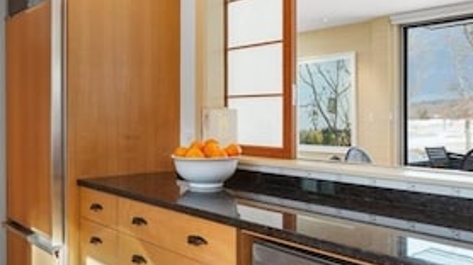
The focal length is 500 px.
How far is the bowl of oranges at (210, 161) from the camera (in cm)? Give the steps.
Edges: (171, 157), (240, 157)
Actual size ≈ 31.6 cm
Size in the image = 240 − 171 = 69 px
Depth = focal length × actual size ÷ size in the image = 500 × 31.6 ÷ 69 = 229.0 cm
